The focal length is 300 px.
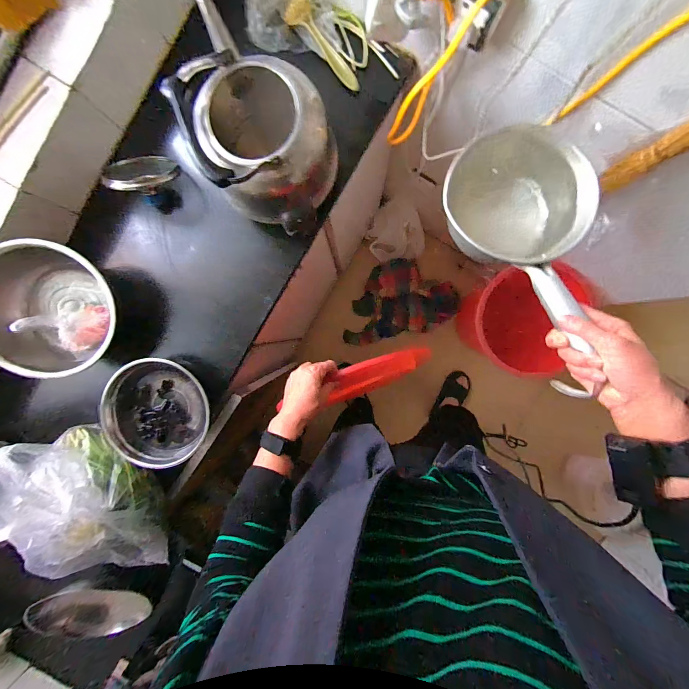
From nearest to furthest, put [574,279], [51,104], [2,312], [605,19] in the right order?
[605,19]
[51,104]
[2,312]
[574,279]

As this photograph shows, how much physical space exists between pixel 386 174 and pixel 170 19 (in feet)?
2.450

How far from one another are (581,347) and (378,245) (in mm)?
1078

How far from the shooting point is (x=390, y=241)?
1.307 meters

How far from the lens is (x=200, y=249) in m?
0.753

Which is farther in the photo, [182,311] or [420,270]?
[420,270]

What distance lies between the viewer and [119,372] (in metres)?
0.634

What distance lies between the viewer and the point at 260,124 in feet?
1.899

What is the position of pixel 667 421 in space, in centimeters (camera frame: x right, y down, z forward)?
(31.8, 7.6, 30.0)

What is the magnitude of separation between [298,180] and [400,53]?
38.8cm

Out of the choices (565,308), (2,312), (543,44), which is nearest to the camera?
(565,308)

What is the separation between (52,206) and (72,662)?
3.058ft

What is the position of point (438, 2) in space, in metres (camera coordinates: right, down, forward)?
(0.142, -0.514, 0.458)

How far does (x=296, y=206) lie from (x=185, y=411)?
0.498m

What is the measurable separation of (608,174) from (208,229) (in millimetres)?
855

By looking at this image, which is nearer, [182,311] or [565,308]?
[565,308]

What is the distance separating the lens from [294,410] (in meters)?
0.479

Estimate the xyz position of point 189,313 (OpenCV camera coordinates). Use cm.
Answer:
(-39.5, -7.8, 77.4)

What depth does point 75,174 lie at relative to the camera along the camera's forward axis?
2.050ft

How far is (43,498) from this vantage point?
428 millimetres

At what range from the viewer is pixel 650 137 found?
1.640ft

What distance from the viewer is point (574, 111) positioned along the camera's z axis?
53.4 centimetres

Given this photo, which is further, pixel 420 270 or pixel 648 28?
pixel 420 270
